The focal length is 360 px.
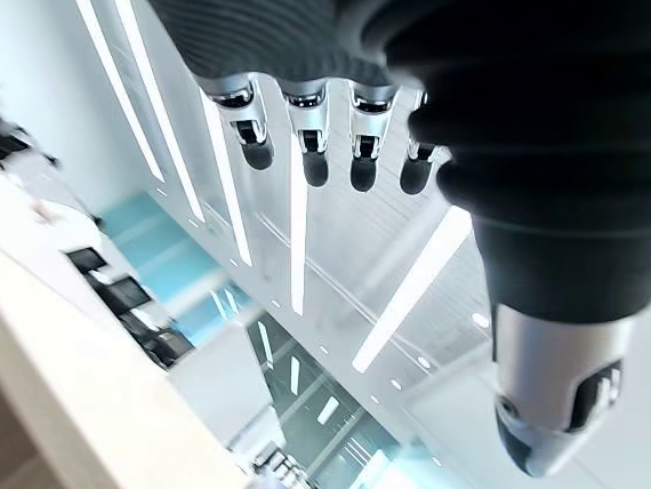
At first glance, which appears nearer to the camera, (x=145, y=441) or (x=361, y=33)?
(x=361, y=33)

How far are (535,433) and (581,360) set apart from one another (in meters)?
0.02

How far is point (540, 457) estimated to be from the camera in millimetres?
78

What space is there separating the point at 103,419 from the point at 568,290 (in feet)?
0.77

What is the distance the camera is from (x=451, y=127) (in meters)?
0.06

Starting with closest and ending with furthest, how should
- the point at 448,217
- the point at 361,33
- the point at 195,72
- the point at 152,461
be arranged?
the point at 361,33 → the point at 195,72 → the point at 152,461 → the point at 448,217

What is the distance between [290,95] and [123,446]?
0.20 m

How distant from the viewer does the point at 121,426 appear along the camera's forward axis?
0.22 m

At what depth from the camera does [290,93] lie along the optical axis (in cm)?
13.6

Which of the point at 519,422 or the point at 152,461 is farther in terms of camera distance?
the point at 152,461

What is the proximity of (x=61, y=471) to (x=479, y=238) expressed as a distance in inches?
7.32

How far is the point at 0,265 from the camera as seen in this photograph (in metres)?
0.26

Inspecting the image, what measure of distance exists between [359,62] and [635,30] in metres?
0.05

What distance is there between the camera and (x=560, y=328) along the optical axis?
6.2 centimetres

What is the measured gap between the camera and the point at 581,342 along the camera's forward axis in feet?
0.20

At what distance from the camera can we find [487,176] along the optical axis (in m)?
0.06

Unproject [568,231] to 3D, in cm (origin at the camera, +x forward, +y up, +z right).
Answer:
(5.4, 0.2, 3.7)

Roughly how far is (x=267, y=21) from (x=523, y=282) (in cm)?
7.1

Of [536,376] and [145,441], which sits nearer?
[536,376]

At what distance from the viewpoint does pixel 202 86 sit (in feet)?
0.35

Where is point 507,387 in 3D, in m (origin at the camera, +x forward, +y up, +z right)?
(0.077, -0.032, 0.041)

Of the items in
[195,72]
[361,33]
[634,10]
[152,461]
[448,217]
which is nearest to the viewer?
[634,10]

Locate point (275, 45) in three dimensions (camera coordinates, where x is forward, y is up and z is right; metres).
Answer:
(0.082, 0.043, -0.011)
